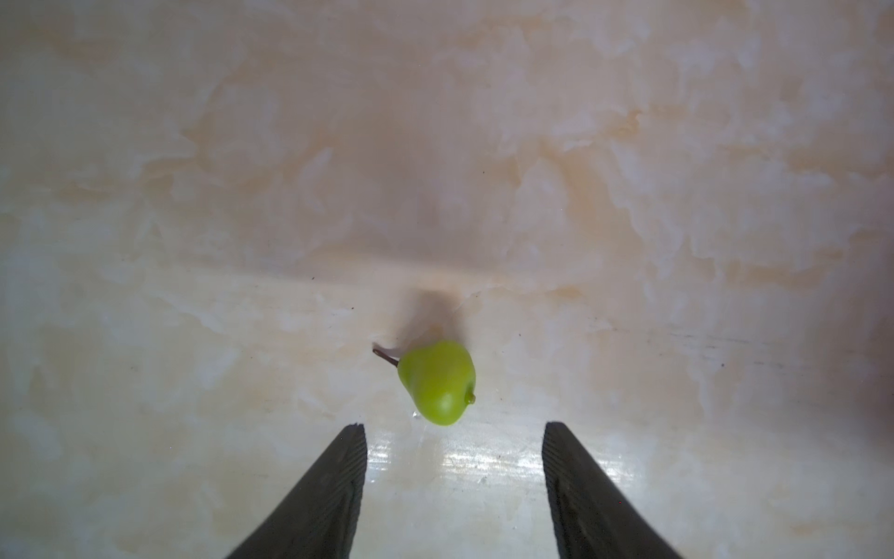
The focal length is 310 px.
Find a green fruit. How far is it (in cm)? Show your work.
Location: (436, 369)
Endpoints: (407, 390), (464, 347)
Span in the image = sqrt((464 - 407)^2 + (390 - 347)^2) = 71 px
Physical span: about 2.8 cm
Distance from the camera = focal length * physical span / span in the image = 310 * 2.8 / 71 = 12.2 cm
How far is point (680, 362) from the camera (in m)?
0.15
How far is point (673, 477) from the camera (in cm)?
16.1
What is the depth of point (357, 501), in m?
0.09
